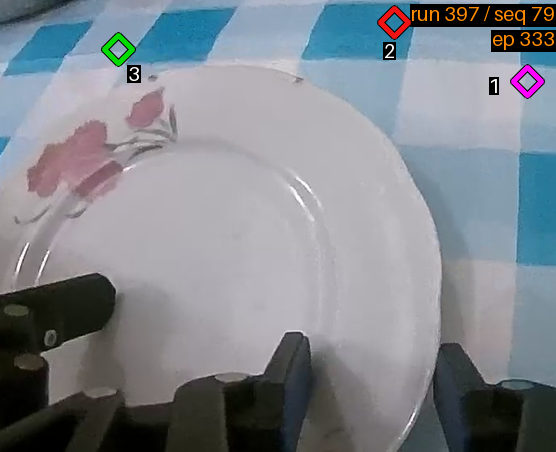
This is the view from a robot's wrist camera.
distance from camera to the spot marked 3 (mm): 366
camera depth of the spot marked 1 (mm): 264
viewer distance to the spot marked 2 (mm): 314
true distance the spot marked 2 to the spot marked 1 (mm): 86
